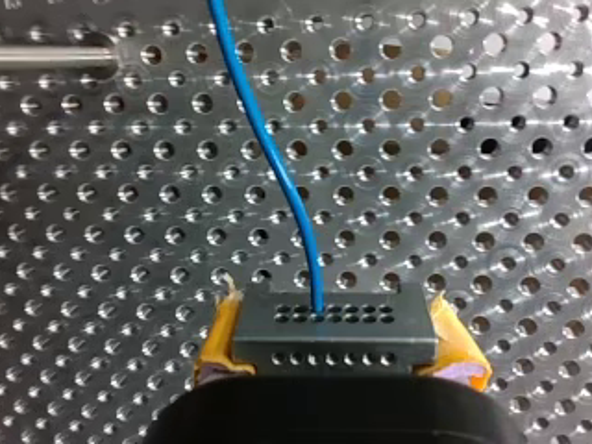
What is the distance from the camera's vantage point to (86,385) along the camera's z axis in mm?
299

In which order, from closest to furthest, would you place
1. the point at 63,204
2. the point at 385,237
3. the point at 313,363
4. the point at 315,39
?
the point at 313,363
the point at 315,39
the point at 385,237
the point at 63,204

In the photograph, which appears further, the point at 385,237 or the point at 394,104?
the point at 385,237

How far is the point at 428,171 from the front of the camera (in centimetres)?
23.3

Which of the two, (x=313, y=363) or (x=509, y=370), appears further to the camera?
(x=509, y=370)

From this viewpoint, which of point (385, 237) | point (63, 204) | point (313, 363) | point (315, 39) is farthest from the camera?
point (63, 204)

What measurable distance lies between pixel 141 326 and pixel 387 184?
0.466 ft

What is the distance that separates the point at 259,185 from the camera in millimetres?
249

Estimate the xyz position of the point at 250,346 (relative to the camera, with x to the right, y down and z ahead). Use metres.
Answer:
(-0.009, 0.026, 0.116)

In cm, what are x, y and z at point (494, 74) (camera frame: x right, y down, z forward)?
(7.8, -5.8, 21.7)

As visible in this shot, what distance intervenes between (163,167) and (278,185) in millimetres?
53

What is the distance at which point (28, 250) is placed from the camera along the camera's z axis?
28.1 centimetres

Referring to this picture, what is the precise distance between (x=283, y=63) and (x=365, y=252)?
8.8cm

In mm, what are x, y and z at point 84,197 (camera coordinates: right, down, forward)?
(-99, -12, 268)

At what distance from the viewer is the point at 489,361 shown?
0.252 meters

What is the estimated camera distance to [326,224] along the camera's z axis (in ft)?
0.814

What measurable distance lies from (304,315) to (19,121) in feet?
0.656

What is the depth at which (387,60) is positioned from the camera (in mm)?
223

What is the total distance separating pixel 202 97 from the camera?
9.67 inches

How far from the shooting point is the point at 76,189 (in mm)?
266

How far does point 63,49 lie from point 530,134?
0.181 metres

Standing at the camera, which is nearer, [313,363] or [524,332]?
[313,363]
